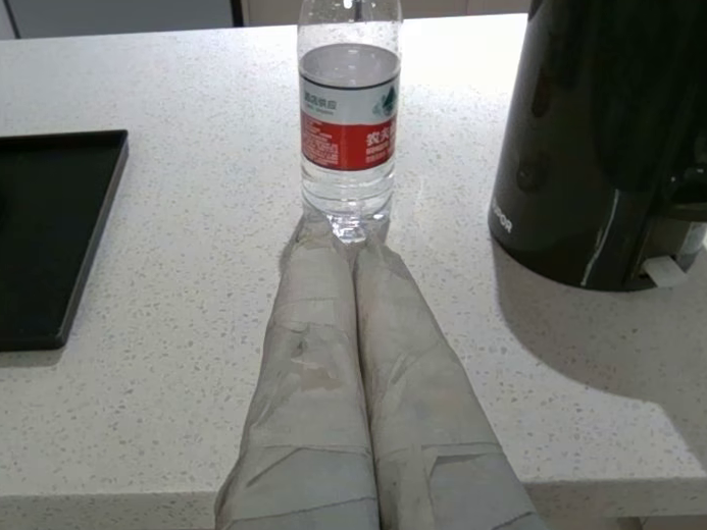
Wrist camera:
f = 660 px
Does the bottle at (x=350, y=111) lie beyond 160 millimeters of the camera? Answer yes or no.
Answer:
Yes
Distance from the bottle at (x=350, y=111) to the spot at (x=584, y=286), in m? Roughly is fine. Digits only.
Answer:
0.18
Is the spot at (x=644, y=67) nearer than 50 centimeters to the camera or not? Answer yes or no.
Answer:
Yes
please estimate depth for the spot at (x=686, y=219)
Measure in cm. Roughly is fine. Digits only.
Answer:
36
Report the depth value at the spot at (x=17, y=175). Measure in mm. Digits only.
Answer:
508
